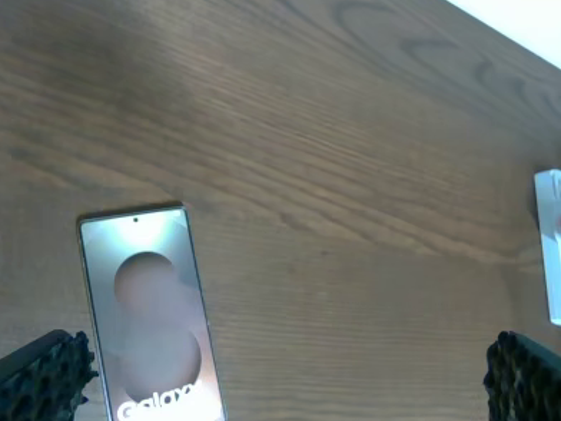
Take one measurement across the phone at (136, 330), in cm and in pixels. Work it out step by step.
Real size ≈ 7.6 cm
Endpoints: (96, 338), (205, 318)
Size in the image = √((205 - 96)² + (338 - 318)²) = 111 px
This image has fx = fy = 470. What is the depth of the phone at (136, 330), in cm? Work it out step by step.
Depth = focal length × real size / size in the image = 470 × 7.6 / 111 = 32.2 cm
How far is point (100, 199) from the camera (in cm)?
32.7
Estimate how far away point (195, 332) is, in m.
0.34
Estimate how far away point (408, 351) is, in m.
0.45
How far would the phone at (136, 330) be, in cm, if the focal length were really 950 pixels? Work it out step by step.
Depth = focal length × real size / size in the image = 950 × 7.6 / 111 = 65.0 cm
